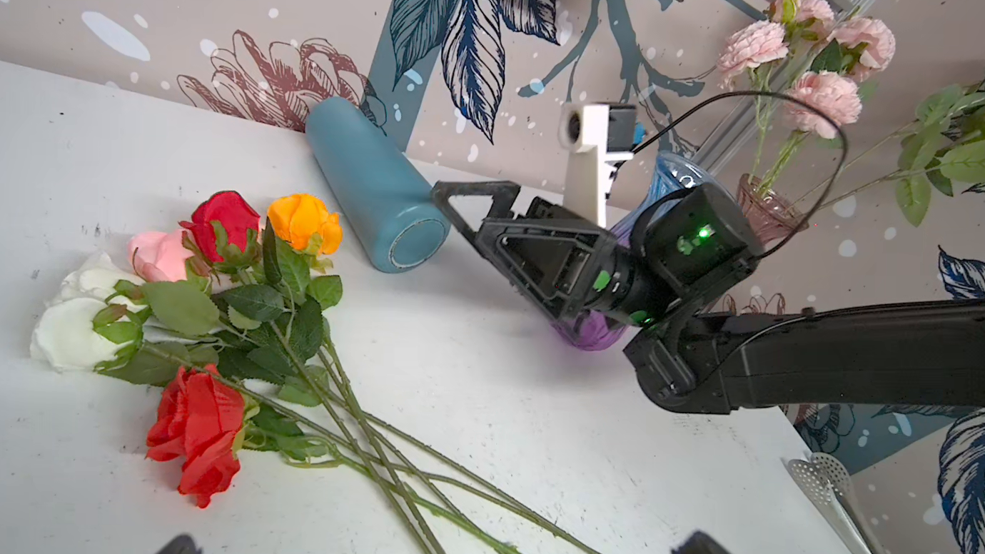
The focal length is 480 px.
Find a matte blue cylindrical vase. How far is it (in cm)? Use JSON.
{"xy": [380, 189], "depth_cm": 49.6}
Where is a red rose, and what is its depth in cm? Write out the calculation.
Position in the image: (200, 421)
Edges: (163, 393), (236, 472)
Size in the image = sqrt((236 - 163)^2 + (472 - 393)^2) = 108 px
Actual size ≈ 6.6 cm
Depth = focal length * actual size / size in the image = 480 * 6.6 / 108 = 29.3 cm
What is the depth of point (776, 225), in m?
0.595
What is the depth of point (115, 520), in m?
0.292
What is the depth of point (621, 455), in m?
0.514
